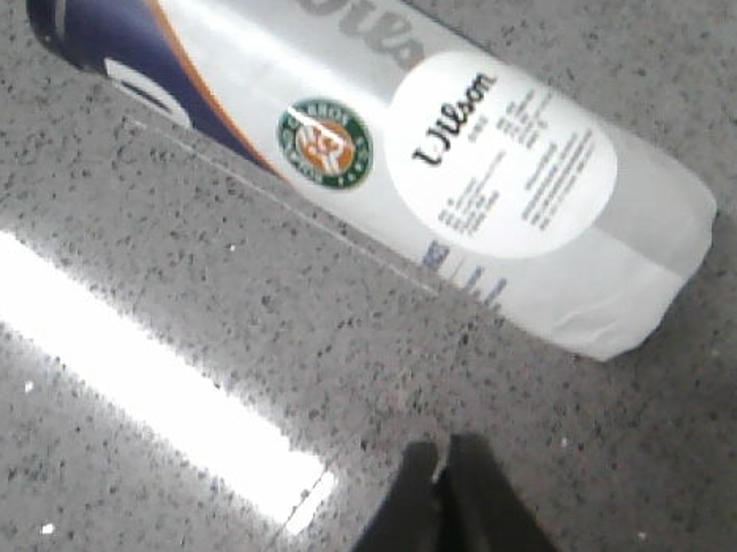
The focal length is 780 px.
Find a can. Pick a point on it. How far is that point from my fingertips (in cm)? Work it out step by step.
Where the fingertips would meet: pixel (465, 499), depth ≈ 11.7 cm
Can: pixel (252, 38), depth ≈ 23.1 cm
Forward = object depth - fingertip depth = 23.1 - 11.7 = 11.4 cm
Right of the fingertips ≈ -6.0 cm
Down from the fingertips ≈ -10.5 cm
Total distance = √(forward² + right² + down²) = √(11.4² + (-6.0)² + (-10.5)²) = 16.6 cm
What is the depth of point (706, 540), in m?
0.295
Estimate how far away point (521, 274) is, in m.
0.237
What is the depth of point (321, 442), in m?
0.287
